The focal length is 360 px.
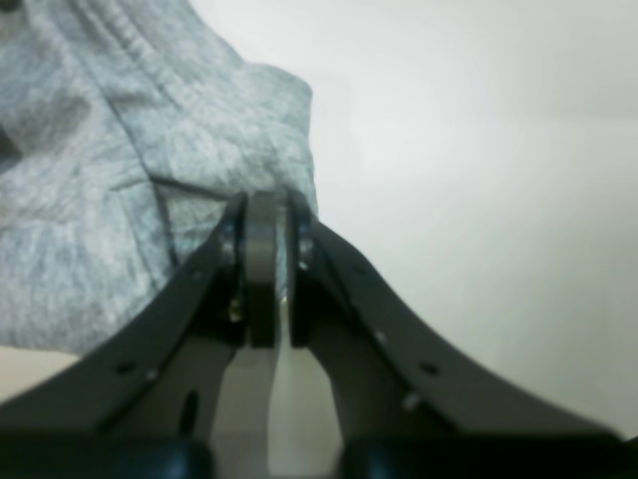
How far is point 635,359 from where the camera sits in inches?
6.18

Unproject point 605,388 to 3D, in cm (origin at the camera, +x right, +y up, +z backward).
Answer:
(11.6, -6.1, -15.4)

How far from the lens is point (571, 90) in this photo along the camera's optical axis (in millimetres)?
143

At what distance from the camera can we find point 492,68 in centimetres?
13.4

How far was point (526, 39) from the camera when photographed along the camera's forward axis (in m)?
0.14

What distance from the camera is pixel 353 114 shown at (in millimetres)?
122

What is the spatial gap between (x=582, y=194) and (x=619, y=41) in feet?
0.20

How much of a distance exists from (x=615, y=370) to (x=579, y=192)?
2.97 inches

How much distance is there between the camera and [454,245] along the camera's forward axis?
135 millimetres

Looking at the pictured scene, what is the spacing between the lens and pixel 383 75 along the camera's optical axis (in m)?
0.12

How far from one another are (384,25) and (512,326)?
0.386ft

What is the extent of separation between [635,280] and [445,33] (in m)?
0.12

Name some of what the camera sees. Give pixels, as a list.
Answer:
- cloth (73, 200)

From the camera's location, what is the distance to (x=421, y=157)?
0.425ft

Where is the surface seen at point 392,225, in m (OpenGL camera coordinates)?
(0.025, 0.005, -0.129)
